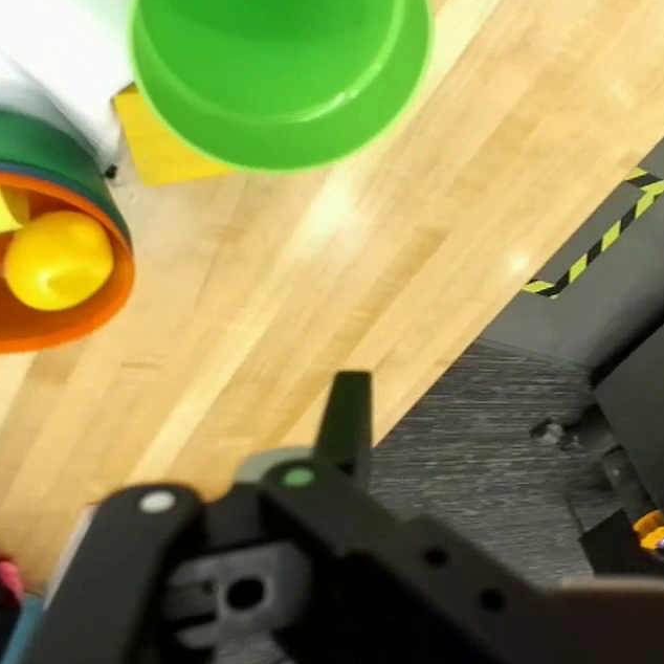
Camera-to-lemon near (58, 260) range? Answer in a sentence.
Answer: The distance between the lens and the lemon near (58, 260) is 36.8 centimeters.
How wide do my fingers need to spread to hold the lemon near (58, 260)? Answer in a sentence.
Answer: The physical width of the lemon near (58, 260) comes out to 5.2 centimeters.
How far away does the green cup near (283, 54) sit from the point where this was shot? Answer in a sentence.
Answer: From where the picture was taken, the green cup near (283, 54) is about 28.4 centimeters away.
